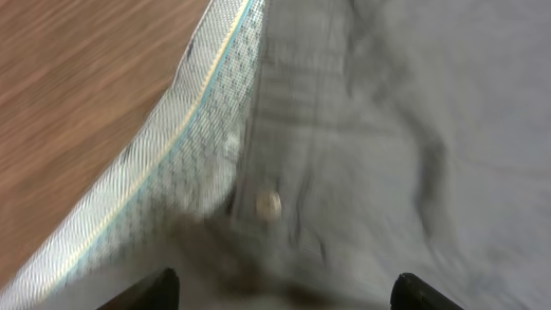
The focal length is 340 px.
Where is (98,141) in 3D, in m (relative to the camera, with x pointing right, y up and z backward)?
(-0.106, 0.008, -0.210)

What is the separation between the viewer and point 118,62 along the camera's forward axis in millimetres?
206

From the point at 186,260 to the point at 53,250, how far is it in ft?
0.272

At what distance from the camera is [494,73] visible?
0.205 metres

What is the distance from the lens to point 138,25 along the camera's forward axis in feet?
0.670

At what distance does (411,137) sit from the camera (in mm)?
209

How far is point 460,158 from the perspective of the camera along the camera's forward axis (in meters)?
0.210

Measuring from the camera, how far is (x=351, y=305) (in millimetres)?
219

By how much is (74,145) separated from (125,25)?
7.7 centimetres

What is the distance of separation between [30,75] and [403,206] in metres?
0.239

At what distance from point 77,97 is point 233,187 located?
0.106 m

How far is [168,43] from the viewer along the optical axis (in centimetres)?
20.5

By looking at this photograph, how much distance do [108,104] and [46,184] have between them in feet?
0.207

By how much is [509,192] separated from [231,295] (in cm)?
19.0

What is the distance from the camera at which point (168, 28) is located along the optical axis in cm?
20.4

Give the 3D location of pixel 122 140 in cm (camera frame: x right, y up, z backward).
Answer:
(-9.2, 0.9, -21.0)

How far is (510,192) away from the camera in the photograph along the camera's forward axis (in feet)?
0.695

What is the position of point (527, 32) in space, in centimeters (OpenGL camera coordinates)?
(15.3, 7.5, -20.3)
